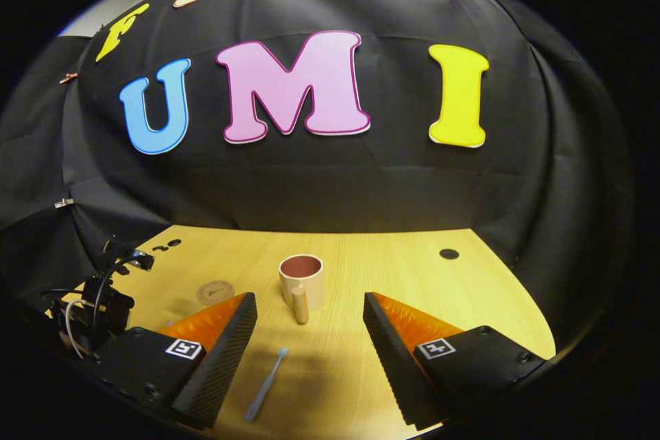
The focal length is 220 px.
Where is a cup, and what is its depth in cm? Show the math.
Location: (300, 268)
Opposite edges: (280, 283), (323, 281)
Apparent size = √((323 − 280)² + (283 − 281)²) = 43 px
Physical size ≈ 7.0 cm
Distance = focal length × physical size ÷ apparent size = 220 × 7.0 ÷ 43 = 35.8 cm
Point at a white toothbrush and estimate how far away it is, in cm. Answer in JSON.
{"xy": [282, 352], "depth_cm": 26.3}
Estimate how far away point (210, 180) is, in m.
0.60
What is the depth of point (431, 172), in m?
0.50
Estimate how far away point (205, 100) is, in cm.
47.6
